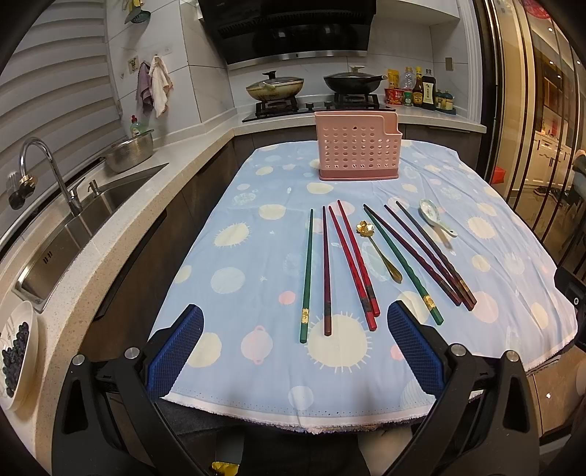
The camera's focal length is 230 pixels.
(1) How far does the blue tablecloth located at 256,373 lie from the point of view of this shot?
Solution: Roughly 0.189 metres.
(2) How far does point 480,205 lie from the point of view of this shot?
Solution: Roughly 0.354 metres.
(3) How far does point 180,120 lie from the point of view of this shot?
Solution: Roughly 0.861 metres.
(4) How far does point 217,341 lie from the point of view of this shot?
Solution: Roughly 0.220 metres.
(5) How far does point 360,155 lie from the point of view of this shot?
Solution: Roughly 0.436 metres.
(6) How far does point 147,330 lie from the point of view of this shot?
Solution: Roughly 0.356 metres.
